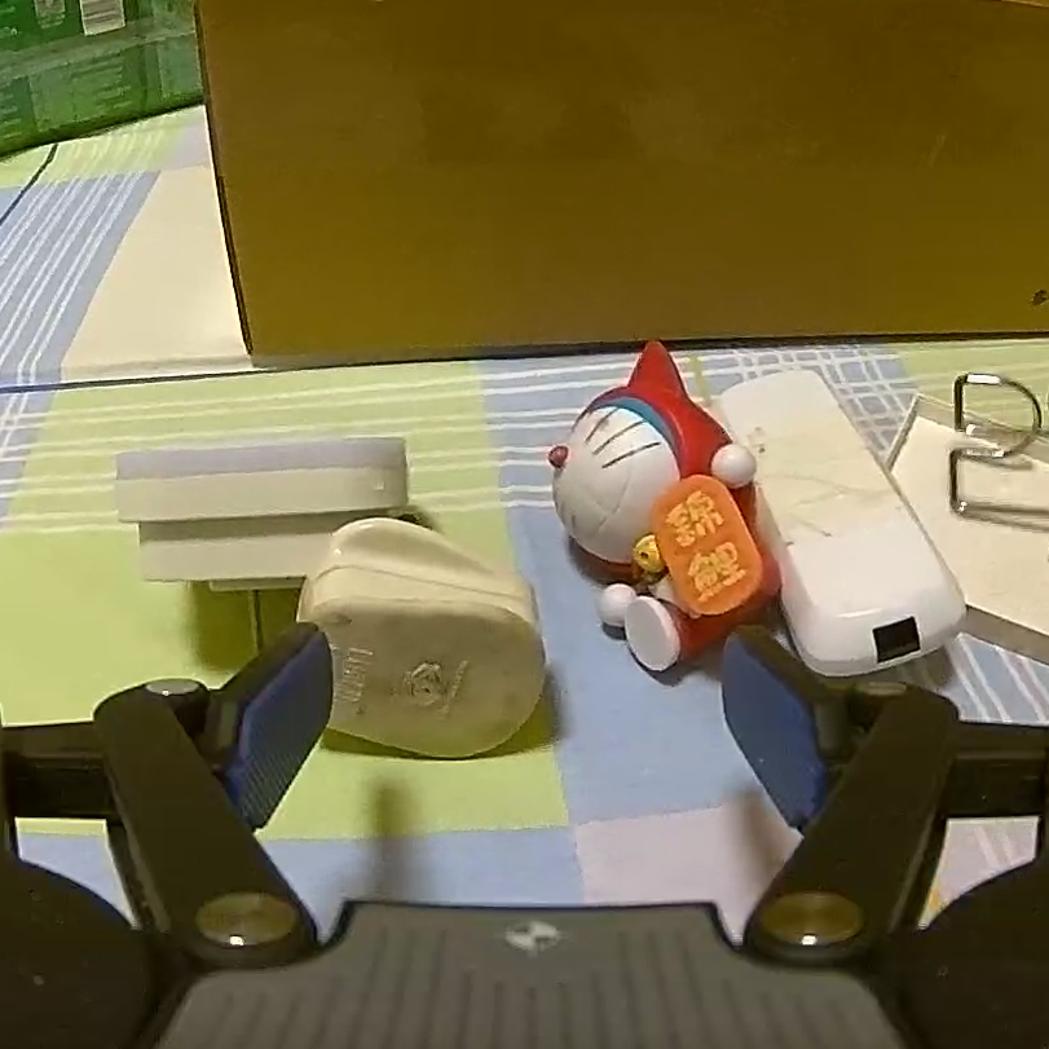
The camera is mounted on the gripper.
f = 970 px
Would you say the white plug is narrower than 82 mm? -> yes
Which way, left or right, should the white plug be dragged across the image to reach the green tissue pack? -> left
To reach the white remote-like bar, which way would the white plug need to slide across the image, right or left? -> right
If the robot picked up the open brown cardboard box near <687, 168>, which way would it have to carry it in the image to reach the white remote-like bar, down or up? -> down
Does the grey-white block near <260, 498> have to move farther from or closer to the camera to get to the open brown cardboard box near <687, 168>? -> farther
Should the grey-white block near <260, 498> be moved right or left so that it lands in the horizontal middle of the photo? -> right
